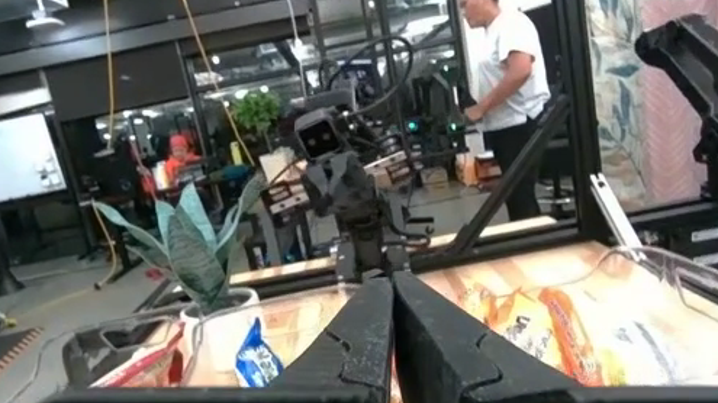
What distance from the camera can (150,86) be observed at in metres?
4.591

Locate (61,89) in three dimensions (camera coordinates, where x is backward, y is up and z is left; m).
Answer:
(-4.554, 1.115, 2.953)

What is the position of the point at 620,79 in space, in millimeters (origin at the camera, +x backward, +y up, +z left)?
(-3597, 924, -1968)

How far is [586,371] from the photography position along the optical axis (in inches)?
12.96

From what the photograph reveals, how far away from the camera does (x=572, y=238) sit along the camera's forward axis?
794mm

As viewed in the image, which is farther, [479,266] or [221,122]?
[221,122]

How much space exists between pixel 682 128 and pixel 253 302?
3044mm

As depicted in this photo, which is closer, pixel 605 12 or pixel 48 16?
pixel 605 12

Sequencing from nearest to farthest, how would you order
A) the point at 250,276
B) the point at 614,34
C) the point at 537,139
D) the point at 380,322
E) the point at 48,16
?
the point at 380,322 → the point at 537,139 → the point at 250,276 → the point at 614,34 → the point at 48,16

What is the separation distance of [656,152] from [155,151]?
13.804ft

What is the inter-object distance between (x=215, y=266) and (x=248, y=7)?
454.3cm

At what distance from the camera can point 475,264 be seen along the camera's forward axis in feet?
2.573

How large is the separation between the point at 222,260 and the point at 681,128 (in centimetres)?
308.2

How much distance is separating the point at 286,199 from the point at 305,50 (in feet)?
14.330

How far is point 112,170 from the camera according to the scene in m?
4.224

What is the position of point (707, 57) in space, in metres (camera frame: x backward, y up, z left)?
(-0.773, 0.233, -0.562)

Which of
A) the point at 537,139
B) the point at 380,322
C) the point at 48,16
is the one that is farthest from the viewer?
the point at 48,16

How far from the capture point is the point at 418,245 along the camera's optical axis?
823 millimetres

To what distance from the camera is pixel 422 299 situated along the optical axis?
88 mm

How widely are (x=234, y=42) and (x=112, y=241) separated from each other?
7.585 ft

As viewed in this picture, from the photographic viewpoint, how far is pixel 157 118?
456.0cm

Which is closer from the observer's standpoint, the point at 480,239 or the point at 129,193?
the point at 480,239

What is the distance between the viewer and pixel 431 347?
0.232 feet
